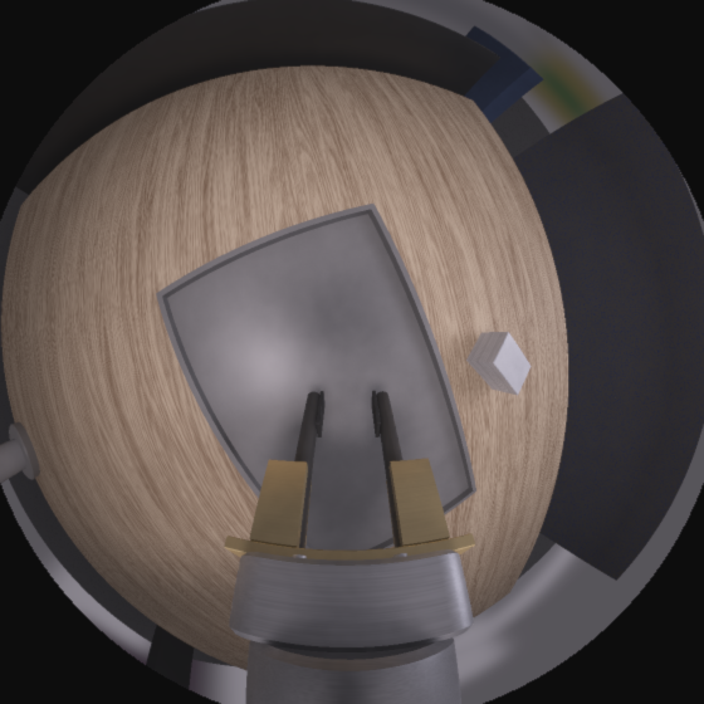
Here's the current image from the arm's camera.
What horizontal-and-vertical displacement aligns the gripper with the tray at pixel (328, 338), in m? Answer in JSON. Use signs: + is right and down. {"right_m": -0.014, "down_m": -0.032}
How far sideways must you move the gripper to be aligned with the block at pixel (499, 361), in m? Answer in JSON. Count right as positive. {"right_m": 0.129}
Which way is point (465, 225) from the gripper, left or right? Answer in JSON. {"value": "right"}
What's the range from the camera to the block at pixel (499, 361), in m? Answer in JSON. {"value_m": 0.172}
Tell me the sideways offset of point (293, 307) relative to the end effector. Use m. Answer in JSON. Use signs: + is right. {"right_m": -0.039}
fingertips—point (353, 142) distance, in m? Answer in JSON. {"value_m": 0.246}
